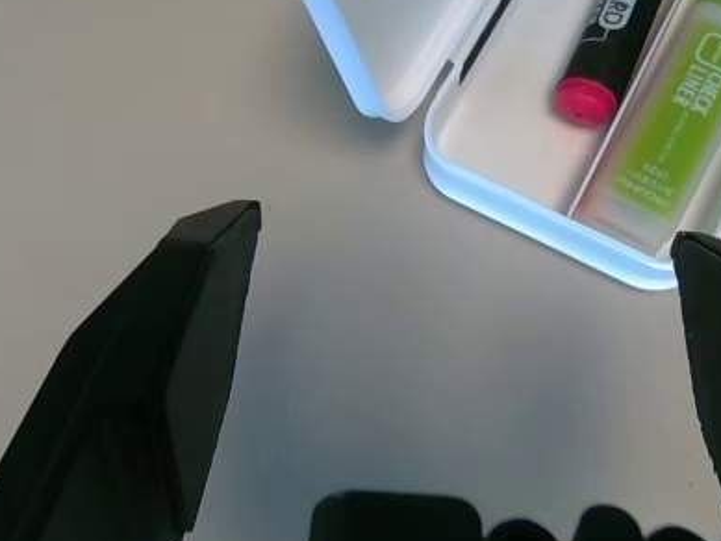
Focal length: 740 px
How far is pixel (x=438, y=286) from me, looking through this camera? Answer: Approx. 199 millimeters
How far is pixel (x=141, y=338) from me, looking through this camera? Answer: Approx. 87 millimeters
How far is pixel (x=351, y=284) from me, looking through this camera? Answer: Approx. 203 millimeters
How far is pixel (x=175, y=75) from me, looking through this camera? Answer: Approx. 234 millimeters
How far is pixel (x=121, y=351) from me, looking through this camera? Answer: Approx. 85 millimeters
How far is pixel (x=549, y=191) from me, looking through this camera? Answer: Approx. 201 millimeters
